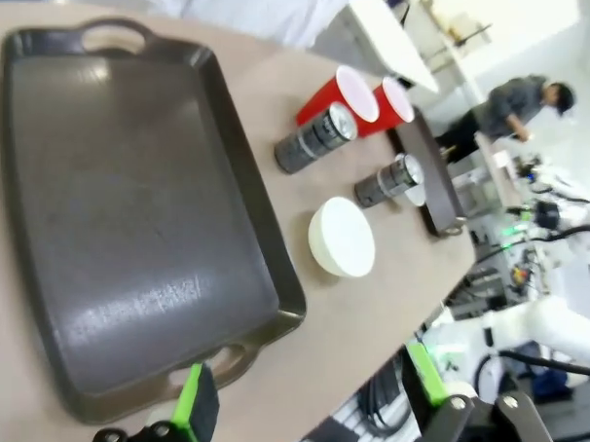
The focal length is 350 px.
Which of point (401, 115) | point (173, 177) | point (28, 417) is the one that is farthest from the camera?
point (401, 115)

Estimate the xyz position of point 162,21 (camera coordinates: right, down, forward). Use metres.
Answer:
(-0.189, -0.285, 0.425)

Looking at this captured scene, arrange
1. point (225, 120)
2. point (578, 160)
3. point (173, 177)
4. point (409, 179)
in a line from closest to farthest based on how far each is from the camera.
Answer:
point (173, 177) < point (225, 120) < point (409, 179) < point (578, 160)

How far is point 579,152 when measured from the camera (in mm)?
3183

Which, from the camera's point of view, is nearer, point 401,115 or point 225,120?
point 225,120

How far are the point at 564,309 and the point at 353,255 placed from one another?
2.121 ft

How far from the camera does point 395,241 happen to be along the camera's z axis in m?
0.669

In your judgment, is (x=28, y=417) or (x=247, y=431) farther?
(x=247, y=431)

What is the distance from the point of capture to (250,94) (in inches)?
19.99

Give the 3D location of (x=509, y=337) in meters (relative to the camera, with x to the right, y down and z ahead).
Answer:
(0.567, 0.304, 0.777)

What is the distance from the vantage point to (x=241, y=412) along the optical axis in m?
0.326

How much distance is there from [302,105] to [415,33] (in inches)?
170.10

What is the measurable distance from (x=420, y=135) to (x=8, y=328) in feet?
3.473

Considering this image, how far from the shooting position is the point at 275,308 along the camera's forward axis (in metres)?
0.404

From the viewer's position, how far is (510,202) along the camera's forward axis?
2140 millimetres

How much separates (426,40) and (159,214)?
4552 millimetres

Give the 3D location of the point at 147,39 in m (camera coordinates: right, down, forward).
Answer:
(-0.182, -0.226, 0.372)

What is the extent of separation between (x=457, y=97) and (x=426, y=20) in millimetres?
1142

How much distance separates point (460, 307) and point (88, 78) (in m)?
2.823

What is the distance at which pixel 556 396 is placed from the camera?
1.994 metres

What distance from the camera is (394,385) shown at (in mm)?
728

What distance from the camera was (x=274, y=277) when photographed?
41.4 centimetres

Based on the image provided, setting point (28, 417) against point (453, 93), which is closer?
point (28, 417)
